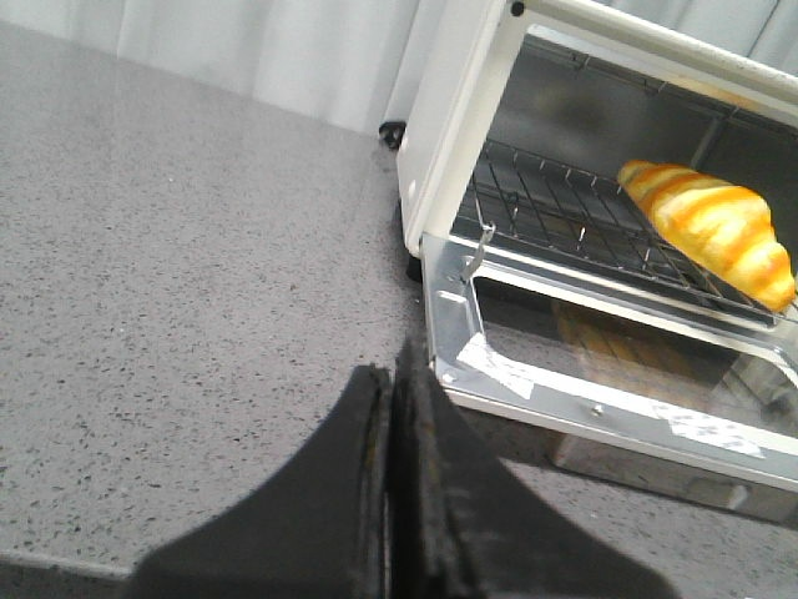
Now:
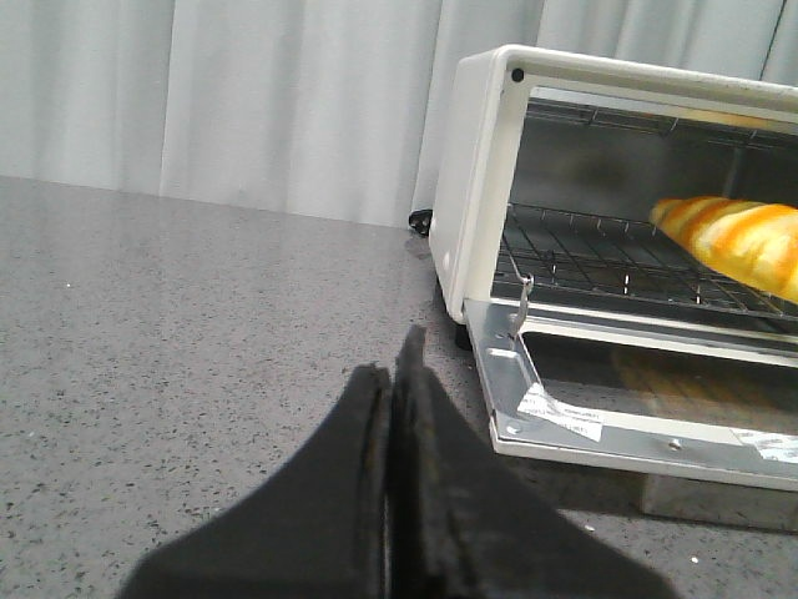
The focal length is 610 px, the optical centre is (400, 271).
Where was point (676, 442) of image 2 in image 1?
[598, 408]
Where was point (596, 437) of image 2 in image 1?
[526, 394]
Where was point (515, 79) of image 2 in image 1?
[514, 12]
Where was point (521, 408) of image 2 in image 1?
[461, 357]
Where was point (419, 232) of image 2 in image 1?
[388, 145]
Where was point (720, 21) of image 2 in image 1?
out of view
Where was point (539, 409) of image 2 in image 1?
[477, 361]
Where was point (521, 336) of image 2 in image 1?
[473, 280]
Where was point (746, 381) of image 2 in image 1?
[671, 347]
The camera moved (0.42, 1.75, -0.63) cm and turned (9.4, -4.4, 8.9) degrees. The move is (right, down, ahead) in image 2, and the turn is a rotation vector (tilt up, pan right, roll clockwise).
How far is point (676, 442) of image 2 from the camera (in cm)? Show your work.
Same point in image 1: (598, 408)
Lens distortion: small
With the camera's turn undone = (598, 408) rotated by (-9.4, 4.4, -8.9) degrees = (691, 484)
Parallax in y = 484 − 442 = 42 px
Pixels from centre = 484 − 271 = 213 px
Depth = (focal length × move down − pixels from centre × move ahead) ÷ parallax = (610 × 1.75 − 213 × (-0.63)) ÷ 42 = (1067.5 − (-134.19)) ÷ 42 = 1201.69 ÷ 42 = 28.6 cm
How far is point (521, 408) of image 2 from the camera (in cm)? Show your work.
Same point in image 1: (461, 357)
Lens distortion: small
With the camera's turn undone = (461, 357) rotated by (-9.4, 4.4, -8.9) degrees = (533, 449)
Parallax in y = 449 − 408 = 41 px
Pixels from centre = 449 − 271 = 178 px
Depth = (focal length × move down − pixels from centre × move ahead) ÷ parallax = (610 × 1.75 − 178 × (-0.63)) ÷ 41 = (1067.5 − (-112.14)) ÷ 41 = 1179.64 ÷ 41 = 28.8 cm
